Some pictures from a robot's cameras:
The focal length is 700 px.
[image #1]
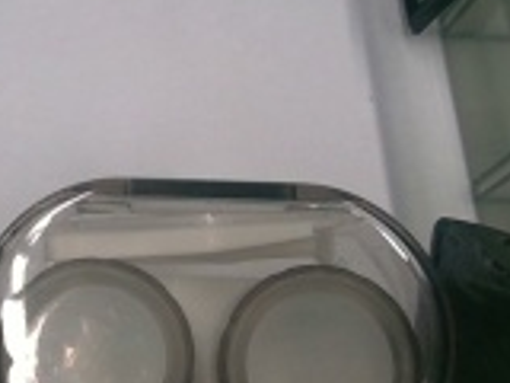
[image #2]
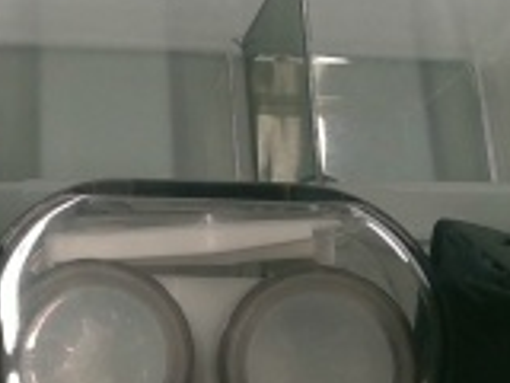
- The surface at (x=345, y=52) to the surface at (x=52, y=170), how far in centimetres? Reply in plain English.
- Taking depth into account, the surface at (x=345, y=52) and the surface at (x=52, y=170) are 7.8cm apart.
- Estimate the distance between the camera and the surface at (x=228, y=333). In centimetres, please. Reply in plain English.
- The camera sees the surface at (x=228, y=333) at a depth of 7.7cm.
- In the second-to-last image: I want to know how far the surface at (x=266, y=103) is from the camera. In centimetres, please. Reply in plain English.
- Relative to the camera, the surface at (x=266, y=103) sits at a depth of 18.2cm.
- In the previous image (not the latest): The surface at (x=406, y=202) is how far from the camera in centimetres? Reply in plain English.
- In camera coordinates, the surface at (x=406, y=202) has a depth of 18.1cm.
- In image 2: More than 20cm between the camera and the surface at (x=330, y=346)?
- no
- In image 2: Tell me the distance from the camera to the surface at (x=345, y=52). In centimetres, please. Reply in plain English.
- The depth at the surface at (x=345, y=52) is 17.8cm.
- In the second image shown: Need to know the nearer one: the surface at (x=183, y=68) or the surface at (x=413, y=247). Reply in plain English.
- Of the two, the surface at (x=183, y=68) and the surface at (x=413, y=247), the one nearest the camera is the surface at (x=413, y=247).
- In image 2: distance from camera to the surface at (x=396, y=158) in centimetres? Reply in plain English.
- The camera sees the surface at (x=396, y=158) at a depth of 17.7cm.
